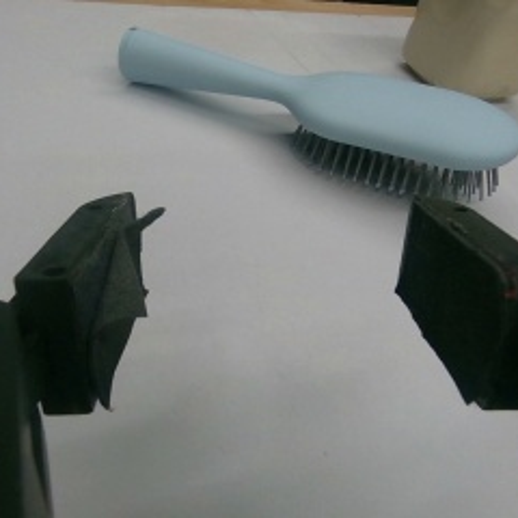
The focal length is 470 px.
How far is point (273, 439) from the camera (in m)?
0.145
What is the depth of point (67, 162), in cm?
22.7
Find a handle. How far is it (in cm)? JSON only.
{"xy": [160, 61], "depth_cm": 27.0}
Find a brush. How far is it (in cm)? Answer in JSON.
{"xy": [409, 137], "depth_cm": 22.3}
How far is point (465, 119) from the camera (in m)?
0.232
